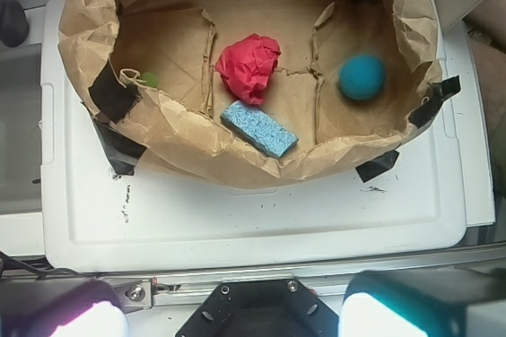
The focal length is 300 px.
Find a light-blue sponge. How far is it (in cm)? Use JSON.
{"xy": [259, 129], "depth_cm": 26.9}
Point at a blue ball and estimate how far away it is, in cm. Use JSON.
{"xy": [361, 75], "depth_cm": 25.1}
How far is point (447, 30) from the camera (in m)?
0.29
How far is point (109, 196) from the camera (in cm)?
29.1
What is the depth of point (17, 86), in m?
0.34
